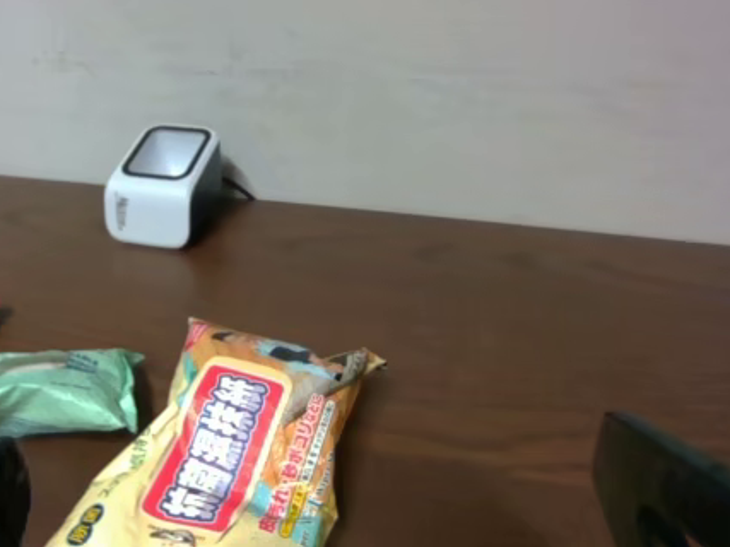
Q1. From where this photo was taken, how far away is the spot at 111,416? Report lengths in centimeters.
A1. That's 29.0 cm.

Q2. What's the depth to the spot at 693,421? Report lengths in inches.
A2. 14.3 in, roughly.

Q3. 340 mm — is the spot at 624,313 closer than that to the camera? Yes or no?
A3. no

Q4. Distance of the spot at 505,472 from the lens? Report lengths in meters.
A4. 0.313 m from the camera.

